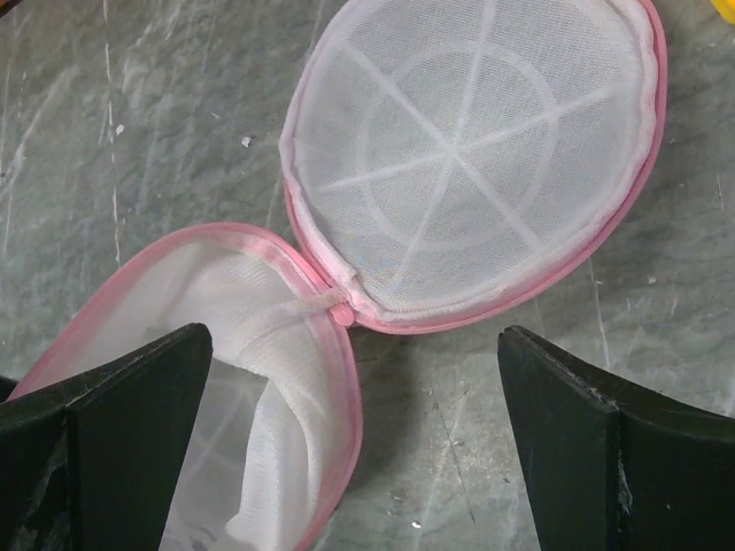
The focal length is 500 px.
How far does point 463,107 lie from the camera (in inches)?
8.55

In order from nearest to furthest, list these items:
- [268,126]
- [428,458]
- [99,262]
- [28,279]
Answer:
[428,458] < [268,126] < [99,262] < [28,279]

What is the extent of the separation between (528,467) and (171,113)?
0.284 m

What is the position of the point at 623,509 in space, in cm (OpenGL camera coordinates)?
(3.9, -3.6, -7.5)

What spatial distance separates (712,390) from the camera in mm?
174

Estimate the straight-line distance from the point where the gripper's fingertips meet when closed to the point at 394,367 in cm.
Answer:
9.0

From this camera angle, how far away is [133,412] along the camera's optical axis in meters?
0.103

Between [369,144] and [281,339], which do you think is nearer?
[281,339]

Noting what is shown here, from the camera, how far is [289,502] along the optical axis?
7.36 inches

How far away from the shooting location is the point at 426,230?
0.223 metres

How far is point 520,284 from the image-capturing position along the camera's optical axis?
0.172 meters

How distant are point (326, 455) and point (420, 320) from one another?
0.063 metres

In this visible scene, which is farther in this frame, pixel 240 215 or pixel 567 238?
pixel 240 215

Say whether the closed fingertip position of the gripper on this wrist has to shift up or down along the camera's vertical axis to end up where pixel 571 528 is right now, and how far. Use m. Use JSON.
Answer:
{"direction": "down", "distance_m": 0.031}

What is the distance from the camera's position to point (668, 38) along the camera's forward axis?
0.180m

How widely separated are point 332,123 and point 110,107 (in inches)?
7.39

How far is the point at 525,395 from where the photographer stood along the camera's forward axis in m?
0.123

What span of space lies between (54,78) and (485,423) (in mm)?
380

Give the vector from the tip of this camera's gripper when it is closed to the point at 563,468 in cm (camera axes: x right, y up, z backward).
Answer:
(4.3, -2.1, 5.1)

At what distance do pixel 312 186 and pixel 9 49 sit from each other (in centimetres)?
32.9

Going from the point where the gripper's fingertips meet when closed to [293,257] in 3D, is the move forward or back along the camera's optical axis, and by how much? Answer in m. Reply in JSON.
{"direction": "forward", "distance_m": 0.075}

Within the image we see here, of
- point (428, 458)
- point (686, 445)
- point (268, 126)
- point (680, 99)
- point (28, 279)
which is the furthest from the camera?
point (28, 279)

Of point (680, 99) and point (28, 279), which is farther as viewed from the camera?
point (28, 279)

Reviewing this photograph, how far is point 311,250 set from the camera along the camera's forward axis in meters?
0.230

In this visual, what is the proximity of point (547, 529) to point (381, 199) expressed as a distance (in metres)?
0.159

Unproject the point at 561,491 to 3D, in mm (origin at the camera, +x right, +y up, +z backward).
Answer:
(40, -44, -101)

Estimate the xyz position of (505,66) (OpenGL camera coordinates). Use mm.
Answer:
(58, 88, -208)
